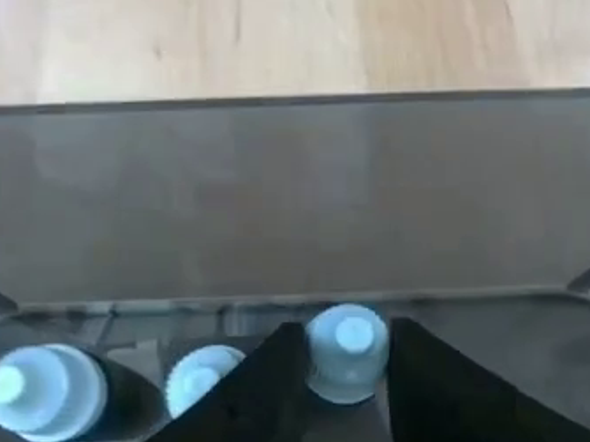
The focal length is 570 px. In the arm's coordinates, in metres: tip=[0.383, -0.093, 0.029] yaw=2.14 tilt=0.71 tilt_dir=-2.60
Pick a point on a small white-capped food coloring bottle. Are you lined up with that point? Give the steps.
Small white-capped food coloring bottle: pixel (342, 347)
Spot straight below the gripper: (348, 350)
Error right in the image ≈ -0.002 m
Error up in the image ≈ -0.001 m
Image right, in the arm's axes = (cos(yaw), sin(yaw)) = (cos(2.14), sin(2.14)) = (-0.539, 0.842)
Image up, in the arm's axes = (-sin(yaw), cos(yaw)) = (-0.842, -0.539)
Move = error right · image right + error up · image up = -0.002 · (-0.539, 0.842) + (-0.001) · (-0.842, -0.539) = (0.002, -0.001) m
Target = tip + move = (0.383, -0.093) + (0.002, -0.001) = (0.385, -0.094) m
Length of the move = √(0.002² + (-0.001)²) = 0.002 m
Lined up (within 0.02 m)? 0.002 < 0.02, so yes
